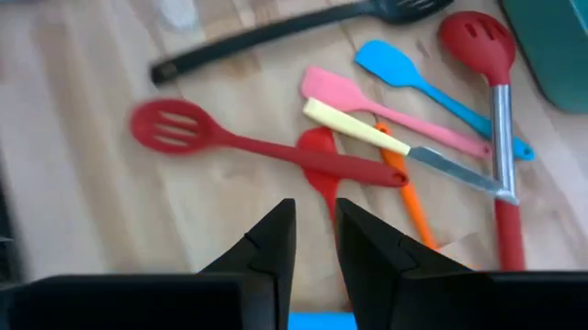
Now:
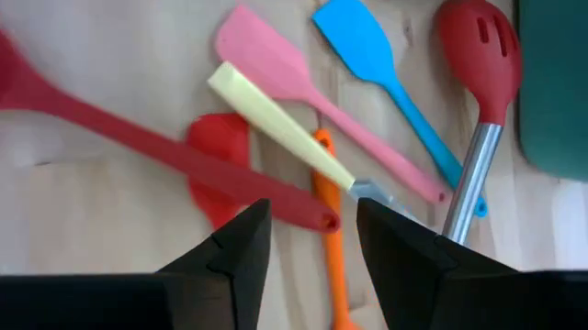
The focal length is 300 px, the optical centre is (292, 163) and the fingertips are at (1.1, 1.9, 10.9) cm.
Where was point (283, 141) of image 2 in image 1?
[355, 135]
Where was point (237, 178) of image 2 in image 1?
[330, 161]
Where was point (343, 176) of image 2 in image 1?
[400, 146]
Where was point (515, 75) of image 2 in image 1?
[506, 49]
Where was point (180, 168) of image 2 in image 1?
[298, 161]
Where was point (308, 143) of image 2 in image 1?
[372, 133]
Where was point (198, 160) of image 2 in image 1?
[307, 154]
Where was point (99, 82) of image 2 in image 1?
[247, 124]
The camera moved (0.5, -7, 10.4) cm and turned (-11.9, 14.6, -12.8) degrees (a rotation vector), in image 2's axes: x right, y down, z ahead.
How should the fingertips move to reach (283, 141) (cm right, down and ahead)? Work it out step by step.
Match in image 1: (355, 135)
Lens distortion: small
With the camera's turn undone = (355, 135) rotated by (11.9, -14.6, 12.8) degrees = (291, 78)
Parallax in y = 78 - 141 = -63 px
Pixels from centre = 78 - 163 = -85 px
Depth = (focal length * move down - pixels from centre * move ahead) / parallax = (300 * (-7) - (-85) * 10.4) / (-63) = (-2100 - (-884)) / (-63) = -1216 / (-63) = 19.3 cm
Right of the camera = (x - centre x) * depth / focal length = (283 - 292) * 19.3 / 300 = -0.6 cm
Down from the camera = (y - centre y) * depth / focal length = (141 - 163) * 19.3 / 300 = -1.4 cm
Offset = (right, down, depth) - fingertips = (-0.6, -1.4, 19.3) - (1.1, 1.9, 10.9) = (-1.7, -3.3, 8.4) cm
Between the fingers? no
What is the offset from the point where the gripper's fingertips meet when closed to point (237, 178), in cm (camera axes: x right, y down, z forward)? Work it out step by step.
Match in image 1: (330, 161)
Lens distortion: small
With the camera's turn undone = (330, 161) rotated by (11.9, -14.6, 12.8) degrees = (260, 98)
Parallax in y = 98 - 178 = -80 px
Pixels from centre = 98 - 163 = -65 px
Depth = (focal length * move down - pixels from centre * move ahead) / parallax = (300 * (-7) - (-65) * 10.4) / (-80) = (-2100 - (-676)) / (-80) = -1424 / (-80) = 17.8 cm
Right of the camera = (x - centre x) * depth / focal length = (237 - 292) * 17.8 / 300 = -3.3 cm
Down from the camera = (y - centre y) * depth / focal length = (178 - 163) * 17.8 / 300 = 0.9 cm
Offset = (right, down, depth) - fingertips = (-3.3, 0.9, 17.8) - (1.1, 1.9, 10.9) = (-4.4, -1.0, 6.9) cm
Between the fingers? no
